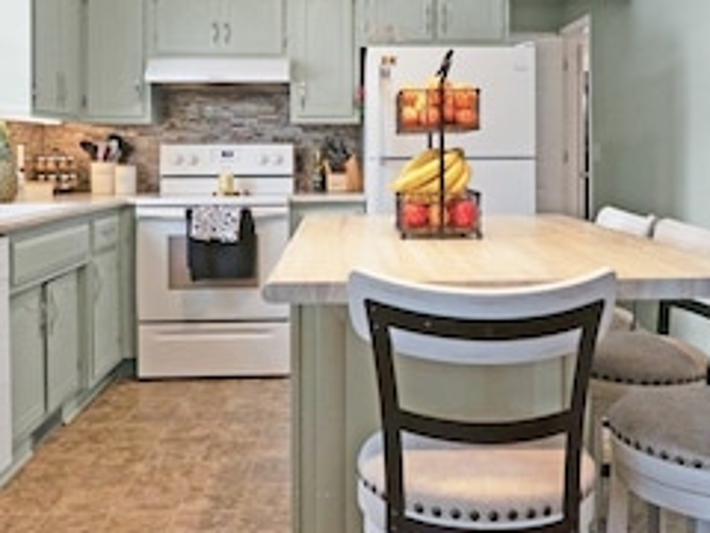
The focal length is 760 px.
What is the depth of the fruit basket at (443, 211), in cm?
199.5
